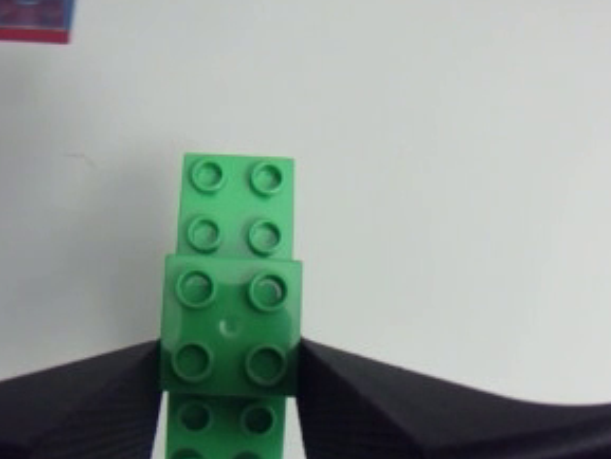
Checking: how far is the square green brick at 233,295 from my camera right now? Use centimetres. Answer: 10.7
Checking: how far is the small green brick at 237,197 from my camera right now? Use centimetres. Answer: 13.1
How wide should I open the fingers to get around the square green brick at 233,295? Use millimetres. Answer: 31
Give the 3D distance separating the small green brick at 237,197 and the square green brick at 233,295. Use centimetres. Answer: 3.3
